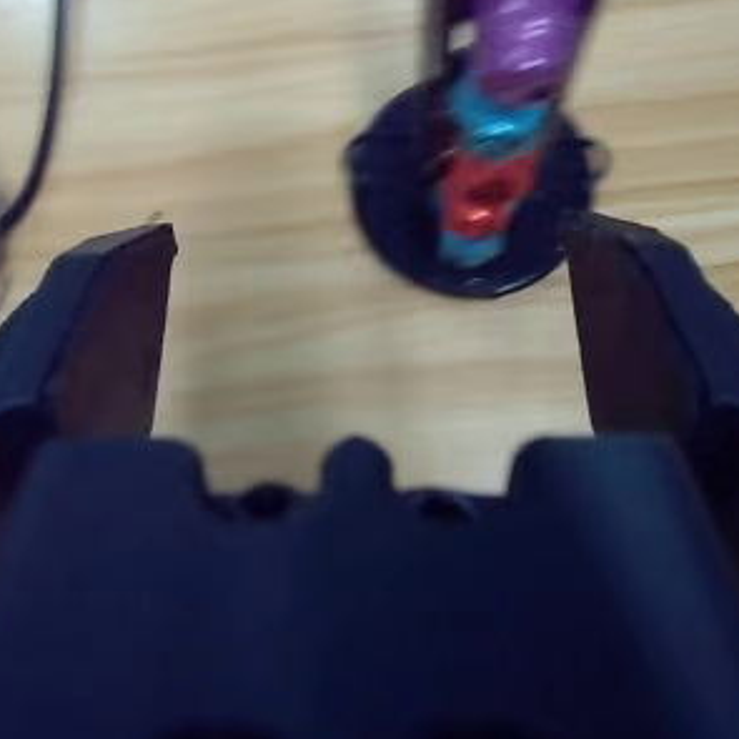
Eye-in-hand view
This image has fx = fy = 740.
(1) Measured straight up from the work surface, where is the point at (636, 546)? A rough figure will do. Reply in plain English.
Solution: Its height is 266 millimeters.
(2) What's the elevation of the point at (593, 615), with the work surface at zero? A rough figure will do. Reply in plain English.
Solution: It's 269 millimeters up.
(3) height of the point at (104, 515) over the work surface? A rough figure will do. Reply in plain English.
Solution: Its height is 265 millimeters.
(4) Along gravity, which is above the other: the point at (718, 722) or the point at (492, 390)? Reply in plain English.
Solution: It's the point at (718, 722).
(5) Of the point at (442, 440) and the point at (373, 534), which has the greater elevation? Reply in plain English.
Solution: The point at (373, 534) is higher.
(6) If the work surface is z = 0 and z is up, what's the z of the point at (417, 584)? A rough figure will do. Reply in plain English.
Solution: It's 268 millimeters up.
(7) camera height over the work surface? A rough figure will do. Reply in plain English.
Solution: The camera is at 322 millimeters.
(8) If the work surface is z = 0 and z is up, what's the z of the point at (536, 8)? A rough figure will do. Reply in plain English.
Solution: Its height is 169 millimeters.
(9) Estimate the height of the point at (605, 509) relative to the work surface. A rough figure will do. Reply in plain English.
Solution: It's 264 millimeters up.
